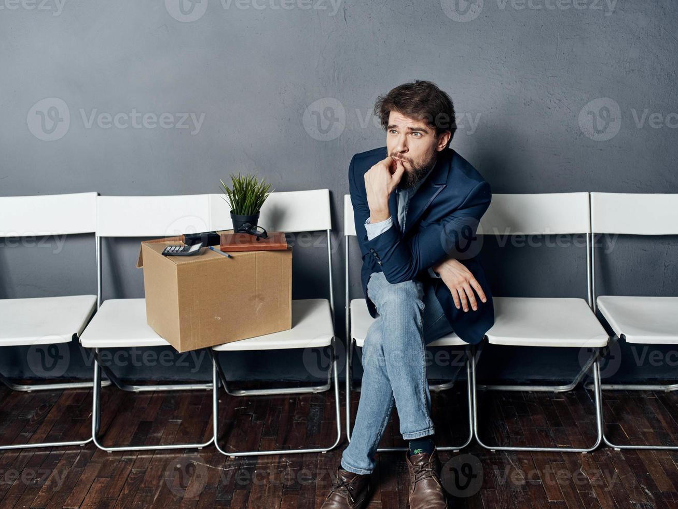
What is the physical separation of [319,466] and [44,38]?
220cm

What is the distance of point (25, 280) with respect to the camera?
310 centimetres

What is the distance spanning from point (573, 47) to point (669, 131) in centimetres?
60

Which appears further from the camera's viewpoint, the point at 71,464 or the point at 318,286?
the point at 318,286

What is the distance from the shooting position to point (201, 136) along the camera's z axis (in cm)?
290

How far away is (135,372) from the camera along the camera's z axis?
318cm

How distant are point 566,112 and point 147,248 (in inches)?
75.7

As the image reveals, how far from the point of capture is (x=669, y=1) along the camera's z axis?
271 cm

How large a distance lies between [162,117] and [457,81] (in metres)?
1.35

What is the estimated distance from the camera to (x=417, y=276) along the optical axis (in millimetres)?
2414

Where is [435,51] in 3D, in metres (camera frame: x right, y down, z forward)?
(0.43, -0.90, 2.79)

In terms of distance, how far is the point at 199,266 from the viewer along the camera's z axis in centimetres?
229

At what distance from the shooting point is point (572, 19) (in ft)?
9.00

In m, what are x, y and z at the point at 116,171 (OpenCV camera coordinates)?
(-1.04, -0.39, 2.95)

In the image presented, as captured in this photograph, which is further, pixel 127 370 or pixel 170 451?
pixel 127 370

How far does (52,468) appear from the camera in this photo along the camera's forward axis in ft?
8.19

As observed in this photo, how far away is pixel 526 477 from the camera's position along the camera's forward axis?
2.42 m

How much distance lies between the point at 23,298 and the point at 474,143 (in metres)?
2.26

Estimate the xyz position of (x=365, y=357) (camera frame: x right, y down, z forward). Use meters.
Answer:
(0.10, 0.38, 2.31)

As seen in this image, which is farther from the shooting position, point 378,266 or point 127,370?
point 127,370

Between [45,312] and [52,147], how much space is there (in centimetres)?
78
